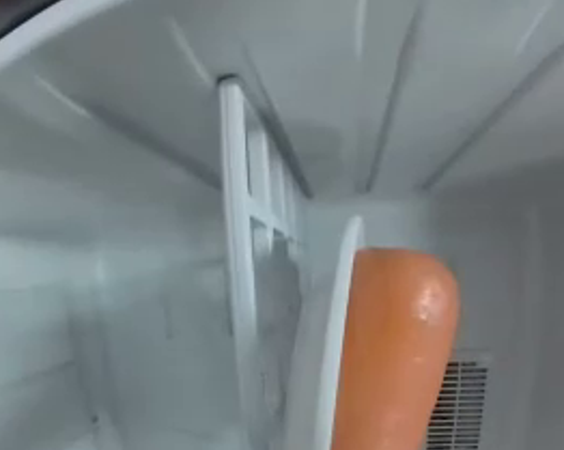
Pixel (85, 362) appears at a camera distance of 22.0 cm.
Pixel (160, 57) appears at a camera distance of 8.4 cm.
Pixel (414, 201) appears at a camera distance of 22.9 cm.
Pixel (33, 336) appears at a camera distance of 18.5 cm.
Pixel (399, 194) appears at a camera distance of 22.4 cm.
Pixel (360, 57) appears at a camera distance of 8.9 cm.
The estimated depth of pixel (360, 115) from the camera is 12.2 cm.
